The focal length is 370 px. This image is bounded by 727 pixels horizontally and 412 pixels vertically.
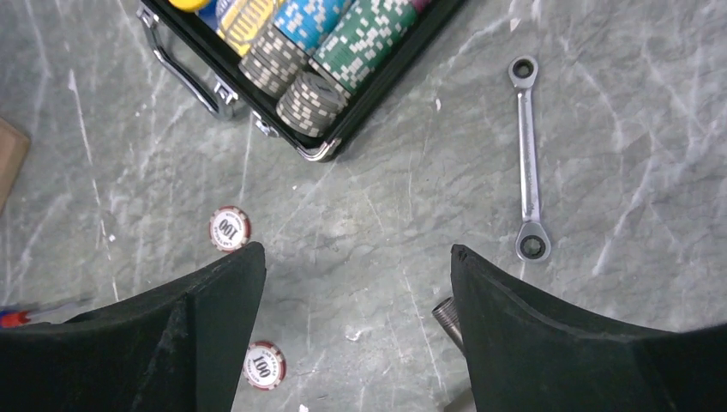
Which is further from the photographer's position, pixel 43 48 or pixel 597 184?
pixel 43 48

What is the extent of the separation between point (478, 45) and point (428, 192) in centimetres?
11.1

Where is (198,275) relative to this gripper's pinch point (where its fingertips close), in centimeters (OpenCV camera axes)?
(-4.3, 0.2, -4.4)

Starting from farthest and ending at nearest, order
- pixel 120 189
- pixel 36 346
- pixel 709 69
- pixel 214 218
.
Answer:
pixel 120 189
pixel 214 218
pixel 709 69
pixel 36 346

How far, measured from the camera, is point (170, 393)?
0.080 metres

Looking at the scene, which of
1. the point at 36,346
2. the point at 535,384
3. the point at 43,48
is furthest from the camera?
the point at 43,48

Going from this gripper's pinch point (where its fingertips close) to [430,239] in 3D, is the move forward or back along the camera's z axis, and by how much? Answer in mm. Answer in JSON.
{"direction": "forward", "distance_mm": 124}

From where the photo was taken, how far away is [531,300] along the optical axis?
0.087m

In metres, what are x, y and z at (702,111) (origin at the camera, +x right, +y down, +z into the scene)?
(0.205, -0.057, 0.227)

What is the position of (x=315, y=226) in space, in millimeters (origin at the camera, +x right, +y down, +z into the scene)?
(-44, 18, 299)

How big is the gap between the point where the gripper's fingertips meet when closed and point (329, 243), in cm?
14.9

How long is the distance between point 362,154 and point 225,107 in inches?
4.76

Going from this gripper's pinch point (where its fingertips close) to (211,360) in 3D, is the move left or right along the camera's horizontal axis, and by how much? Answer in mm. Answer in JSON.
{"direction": "left", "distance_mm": 37}

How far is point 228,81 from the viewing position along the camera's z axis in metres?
0.281

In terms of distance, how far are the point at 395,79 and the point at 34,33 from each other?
40.0 centimetres

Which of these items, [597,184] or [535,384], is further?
[597,184]

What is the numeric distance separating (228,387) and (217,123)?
0.263 m

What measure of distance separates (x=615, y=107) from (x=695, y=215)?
83mm

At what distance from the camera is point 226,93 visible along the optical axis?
28.4 cm

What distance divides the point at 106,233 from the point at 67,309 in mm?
95

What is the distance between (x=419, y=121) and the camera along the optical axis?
27.5 cm

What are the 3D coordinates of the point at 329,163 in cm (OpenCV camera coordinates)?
(-3.2, -3.2, 29.5)

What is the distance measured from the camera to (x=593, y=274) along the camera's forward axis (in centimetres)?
24.4

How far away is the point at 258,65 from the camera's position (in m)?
0.259

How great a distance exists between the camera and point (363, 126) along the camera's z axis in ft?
0.940

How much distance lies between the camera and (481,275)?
107mm

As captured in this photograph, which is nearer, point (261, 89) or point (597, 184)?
point (597, 184)
